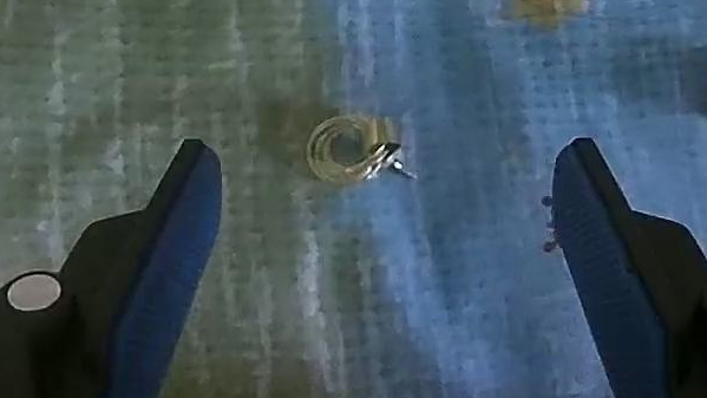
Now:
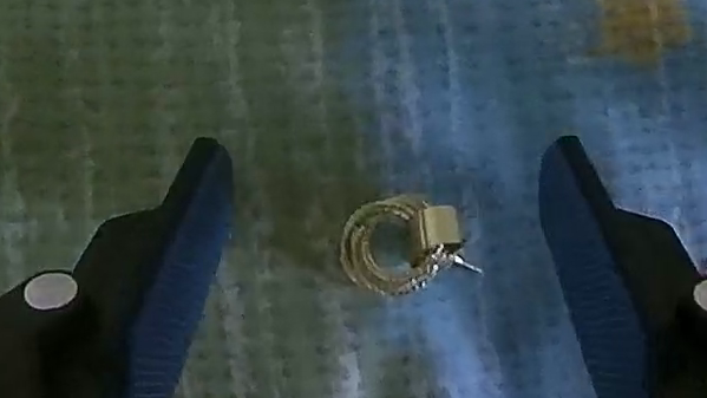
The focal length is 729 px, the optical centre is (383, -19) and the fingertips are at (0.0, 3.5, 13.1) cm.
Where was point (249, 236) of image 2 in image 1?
[239, 137]
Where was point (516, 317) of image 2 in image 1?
[443, 216]
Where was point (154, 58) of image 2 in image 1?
[173, 7]
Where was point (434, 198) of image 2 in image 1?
[380, 118]
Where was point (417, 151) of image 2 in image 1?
[368, 84]
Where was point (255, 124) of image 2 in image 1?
[248, 58]
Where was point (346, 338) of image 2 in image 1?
[308, 219]
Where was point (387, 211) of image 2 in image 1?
[345, 125]
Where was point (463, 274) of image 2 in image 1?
[402, 179]
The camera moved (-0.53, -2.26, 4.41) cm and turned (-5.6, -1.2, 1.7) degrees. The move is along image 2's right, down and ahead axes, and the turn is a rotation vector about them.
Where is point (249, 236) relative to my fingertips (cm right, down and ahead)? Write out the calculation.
Same point in image 1: (239, 137)
Lens distortion: large, but it has little effect on this depth
Corrected for the turn = (239, 137) rotated by (5.6, 1.2, -1.7) degrees = (261, 67)
Parallax in y = 67 - 236 = -169 px
Pixels from centre = 67 - (-19) = 86 px
Depth = (focal length * move down - pixels from centre * move ahead) / parallax = (729 * (-2.26) - 86 * 4.41) / (-169) = (-1647.54 - 379.26) / (-169) = -2026.8 / (-169) = 12.0 cm
Right of the camera ~ -2.3 cm
Down from the camera ~ 4.4 cm
From the fingertips = (right, down, depth) - fingertips = (-2.3, 4.4, 12.0) - (0.0, 3.5, 13.1) = (-2.3, 0.9, -1.1) cm
Would the fingertips close on that exact spot? maybe
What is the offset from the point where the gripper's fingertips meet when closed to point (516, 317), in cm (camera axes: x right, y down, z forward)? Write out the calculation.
Same point in image 1: (443, 216)
Lens distortion: too large to triangulate
Depth ~ 11.6 cm
Right of the camera ~ 2.3 cm
Down from the camera ~ 5.8 cm
From the fingertips = (right, down, depth) - fingertips = (2.3, 5.8, 11.6) - (0.0, 3.5, 13.1) = (2.3, 2.3, -1.5) cm
Would the fingertips close on that exact spot? no
